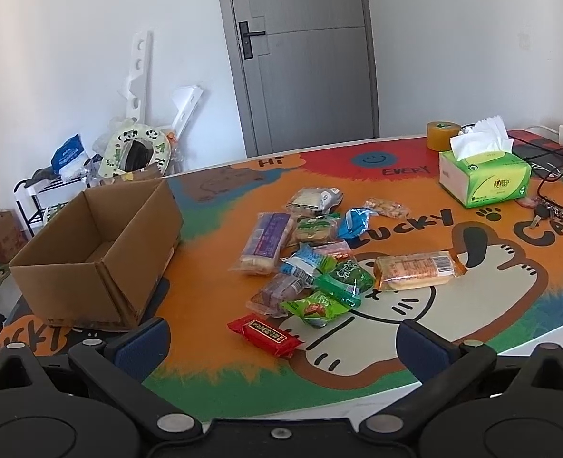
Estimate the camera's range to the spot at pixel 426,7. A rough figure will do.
approximately 119 cm

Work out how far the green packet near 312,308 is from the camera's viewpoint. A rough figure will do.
approximately 32 cm

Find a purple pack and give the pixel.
266,242

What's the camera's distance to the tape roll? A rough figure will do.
approximately 68 cm

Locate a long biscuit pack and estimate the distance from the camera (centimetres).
416,270, 35 cm

